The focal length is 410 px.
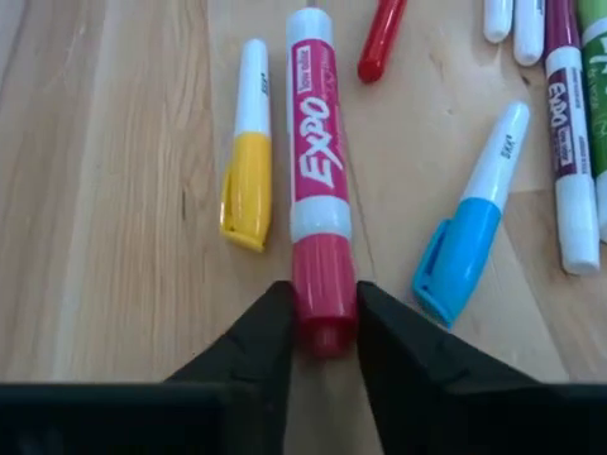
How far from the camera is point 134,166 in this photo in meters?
0.132

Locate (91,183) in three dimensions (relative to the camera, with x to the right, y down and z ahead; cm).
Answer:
(-6.8, -1.4, 12.8)

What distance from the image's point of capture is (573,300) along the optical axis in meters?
0.117

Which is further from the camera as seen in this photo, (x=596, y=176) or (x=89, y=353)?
(x=596, y=176)

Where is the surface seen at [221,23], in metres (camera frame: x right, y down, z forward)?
(-0.034, -0.085, 0.170)

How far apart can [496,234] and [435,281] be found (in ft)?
0.109

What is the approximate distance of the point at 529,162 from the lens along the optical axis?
0.463 ft

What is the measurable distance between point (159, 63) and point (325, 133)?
0.080m

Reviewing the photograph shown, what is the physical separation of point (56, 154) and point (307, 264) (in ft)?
0.314

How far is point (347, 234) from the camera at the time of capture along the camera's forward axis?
4.23 inches

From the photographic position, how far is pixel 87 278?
113 mm

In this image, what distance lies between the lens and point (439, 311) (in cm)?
10.5

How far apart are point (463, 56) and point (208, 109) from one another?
10.4cm

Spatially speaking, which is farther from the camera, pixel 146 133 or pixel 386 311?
pixel 146 133

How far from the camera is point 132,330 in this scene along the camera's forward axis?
107mm

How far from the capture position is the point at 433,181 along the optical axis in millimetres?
135

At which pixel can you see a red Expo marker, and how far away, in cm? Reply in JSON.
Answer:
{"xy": [311, 139], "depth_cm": 11.8}

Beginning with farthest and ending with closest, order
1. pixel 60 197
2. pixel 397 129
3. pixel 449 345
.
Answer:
pixel 397 129 → pixel 60 197 → pixel 449 345
